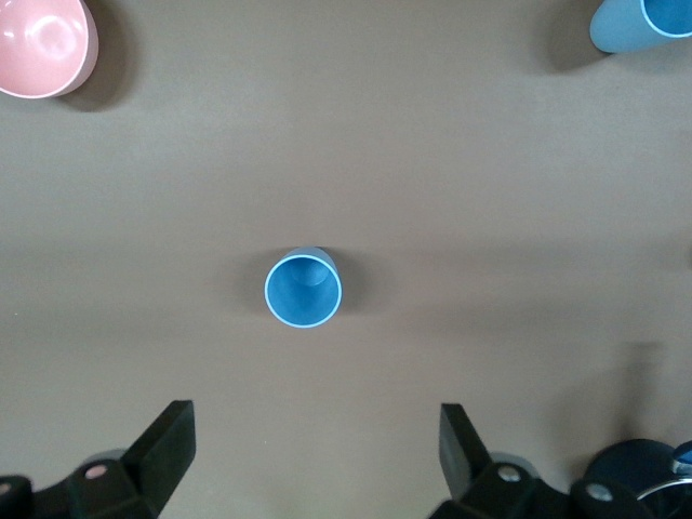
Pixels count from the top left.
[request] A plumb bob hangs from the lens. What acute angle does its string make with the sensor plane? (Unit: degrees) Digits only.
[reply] 76
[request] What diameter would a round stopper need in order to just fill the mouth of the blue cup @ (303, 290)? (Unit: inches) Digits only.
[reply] 2.9
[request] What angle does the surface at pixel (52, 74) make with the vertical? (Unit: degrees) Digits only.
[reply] 70
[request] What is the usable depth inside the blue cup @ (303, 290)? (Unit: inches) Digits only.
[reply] 3.6
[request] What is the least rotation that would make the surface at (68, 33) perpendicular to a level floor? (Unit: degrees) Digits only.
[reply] 85
